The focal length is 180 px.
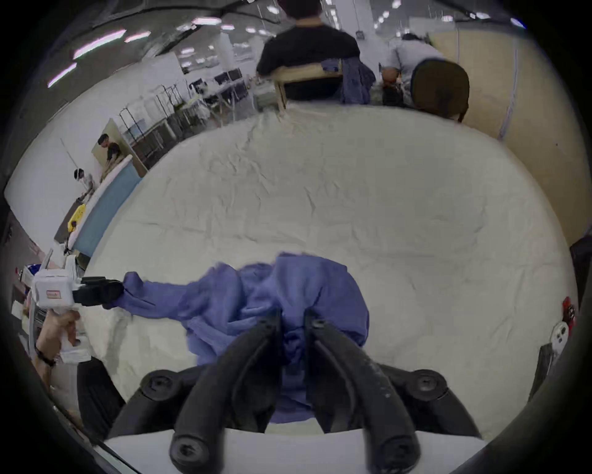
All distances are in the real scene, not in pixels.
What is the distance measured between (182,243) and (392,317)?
0.404 m

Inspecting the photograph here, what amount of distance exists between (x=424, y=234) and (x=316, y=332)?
249 mm

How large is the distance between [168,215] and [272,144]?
374 millimetres

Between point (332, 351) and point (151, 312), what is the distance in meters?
0.339

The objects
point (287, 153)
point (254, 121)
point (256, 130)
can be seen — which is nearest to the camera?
point (287, 153)

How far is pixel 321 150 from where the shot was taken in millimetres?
413

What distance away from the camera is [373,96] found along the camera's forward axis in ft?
3.493

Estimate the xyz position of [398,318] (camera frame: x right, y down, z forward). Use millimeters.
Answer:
(127, 100, 179)

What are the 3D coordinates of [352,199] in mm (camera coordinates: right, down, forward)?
(100, -69, 299)

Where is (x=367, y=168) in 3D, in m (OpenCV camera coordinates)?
(0.155, -0.151, 0.340)

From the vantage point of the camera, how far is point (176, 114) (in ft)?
10.402

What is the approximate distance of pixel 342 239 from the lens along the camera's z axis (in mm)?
258

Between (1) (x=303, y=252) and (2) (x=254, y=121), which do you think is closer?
(1) (x=303, y=252)

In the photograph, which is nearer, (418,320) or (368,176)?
(418,320)

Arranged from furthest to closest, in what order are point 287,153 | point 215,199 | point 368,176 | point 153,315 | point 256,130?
point 256,130
point 287,153
point 215,199
point 368,176
point 153,315

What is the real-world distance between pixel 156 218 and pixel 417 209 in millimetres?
665

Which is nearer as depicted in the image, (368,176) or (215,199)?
(368,176)

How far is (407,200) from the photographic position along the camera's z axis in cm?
27.2

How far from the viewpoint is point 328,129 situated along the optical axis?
0.484m

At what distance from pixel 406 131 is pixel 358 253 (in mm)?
484

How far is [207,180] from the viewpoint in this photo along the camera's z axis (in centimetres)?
45.7

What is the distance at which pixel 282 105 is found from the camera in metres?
0.952

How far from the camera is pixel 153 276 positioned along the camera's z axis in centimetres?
29.8
